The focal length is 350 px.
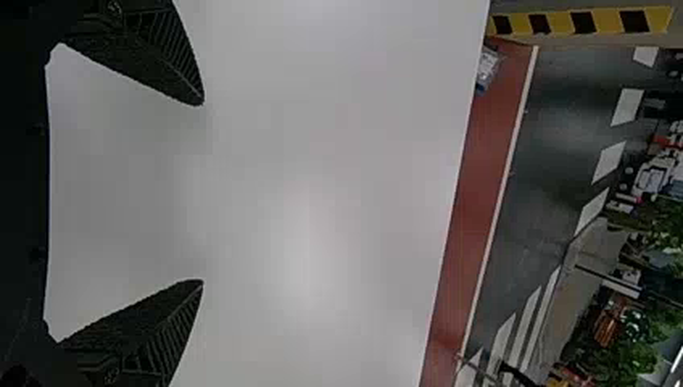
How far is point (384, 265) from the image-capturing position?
446 millimetres

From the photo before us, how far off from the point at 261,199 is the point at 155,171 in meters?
0.085

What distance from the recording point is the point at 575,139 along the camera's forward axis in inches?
161.94

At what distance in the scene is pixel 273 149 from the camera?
0.921ft

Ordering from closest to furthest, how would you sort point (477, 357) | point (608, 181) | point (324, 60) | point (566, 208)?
point (324, 60), point (477, 357), point (566, 208), point (608, 181)

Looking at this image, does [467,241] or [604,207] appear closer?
[467,241]

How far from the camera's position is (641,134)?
790.6cm

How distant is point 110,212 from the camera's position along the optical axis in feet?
0.698

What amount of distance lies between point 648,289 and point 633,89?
4971mm

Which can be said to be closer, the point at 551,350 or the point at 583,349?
the point at 551,350

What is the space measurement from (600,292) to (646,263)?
1.679 metres

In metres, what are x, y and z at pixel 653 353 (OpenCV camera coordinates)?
(7.542, 3.921, 8.386)

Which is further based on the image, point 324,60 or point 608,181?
point 608,181

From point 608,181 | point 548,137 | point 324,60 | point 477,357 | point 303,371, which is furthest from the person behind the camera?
point 608,181

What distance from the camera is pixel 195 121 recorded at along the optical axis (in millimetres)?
232

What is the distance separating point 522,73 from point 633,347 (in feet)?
31.744

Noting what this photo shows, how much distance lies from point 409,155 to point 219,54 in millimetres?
248

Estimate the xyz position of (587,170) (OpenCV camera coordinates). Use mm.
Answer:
(3576, -320, 5039)

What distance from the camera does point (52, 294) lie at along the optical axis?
8.03 inches

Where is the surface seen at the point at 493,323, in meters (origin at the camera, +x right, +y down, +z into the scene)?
(1.713, 1.480, 3.910)

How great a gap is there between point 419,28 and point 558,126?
12.430ft

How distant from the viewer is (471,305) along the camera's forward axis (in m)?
3.209

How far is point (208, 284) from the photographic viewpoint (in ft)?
0.906
